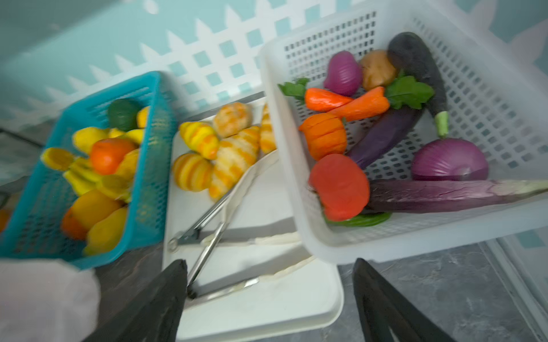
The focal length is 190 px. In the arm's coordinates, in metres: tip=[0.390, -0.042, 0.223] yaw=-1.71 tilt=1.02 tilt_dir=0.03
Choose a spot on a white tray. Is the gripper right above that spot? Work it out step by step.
White tray: pixel (297, 303)
Spot straight below the gripper: (305, 278)
Gap right in the picture ≈ -0.013 m
Gap up in the picture ≈ -0.027 m
Picture right, in the arm's axes = (cos(yaw), sin(yaw)) = (cos(-1.71), sin(-1.71)) = (-0.139, -0.990)
Picture up, in the arm's axes = (-sin(yaw), cos(yaw)) = (0.990, -0.139)
Move = gap right × picture right + gap up × picture up = -0.013 × (-0.139, -0.990) + (-0.027) × (0.990, -0.139) = (-0.025, 0.017) m
Goal = tip + move = (0.390, -0.042) + (-0.025, 0.017) = (0.365, -0.025) m
Length of the move = √((-0.025)² + 0.017²) = 0.030 m
Lined up (within 0.02 m)? 0.030 ≥ 0.02, so no
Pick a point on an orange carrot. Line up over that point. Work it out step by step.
Orange carrot: pixel (372, 103)
Spot straight below the gripper: (305, 278)
Gap right in the picture ≈ 0.128 m
Gap up in the picture ≈ 0.216 m
Picture right, in the arm's axes = (cos(yaw), sin(yaw)) = (cos(-1.71), sin(-1.71)) = (-0.139, -0.990)
Picture up, in the arm's axes = (-sin(yaw), cos(yaw)) = (0.990, -0.139)
Move = gap right × picture right + gap up × picture up = 0.128 × (-0.139, -0.990) + 0.216 × (0.990, -0.139) = (0.196, -0.157) m
Goal = tip + move = (0.390, -0.042) + (0.196, -0.157) = (0.586, -0.199) m
Length of the move = √(0.196² + (-0.157)²) = 0.251 m
Lined up before the move (within 0.02 m)? 0.251 ≥ 0.02, so no
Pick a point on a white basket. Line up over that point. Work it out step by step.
White basket: pixel (366, 25)
Spot straight below the gripper: (305, 278)
Gap right in the picture ≈ 0.153 m
Gap up in the picture ≈ 0.367 m
Picture right, in the arm's axes = (cos(yaw), sin(yaw)) = (cos(-1.71), sin(-1.71)) = (-0.139, -0.990)
Picture up, in the arm's axes = (-sin(yaw), cos(yaw)) = (0.990, -0.139)
Move = gap right × picture right + gap up × picture up = 0.153 × (-0.139, -0.990) + 0.367 × (0.990, -0.139) = (0.342, -0.202) m
Goal = tip + move = (0.390, -0.042) + (0.342, -0.202) = (0.732, -0.244) m
Length of the move = √(0.342² + (-0.202)²) = 0.397 m
Lined up before the move (within 0.02 m)? 0.397 ≥ 0.02, so no
